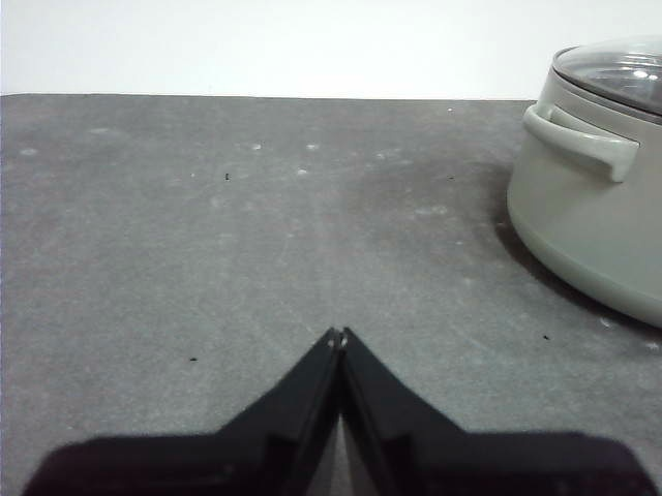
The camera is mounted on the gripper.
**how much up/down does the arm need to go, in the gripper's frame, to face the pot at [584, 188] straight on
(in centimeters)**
Up by 0.5 cm.

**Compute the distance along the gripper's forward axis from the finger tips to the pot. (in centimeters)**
16.9 cm.

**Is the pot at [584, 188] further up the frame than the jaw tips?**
Yes.

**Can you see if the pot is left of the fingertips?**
No.

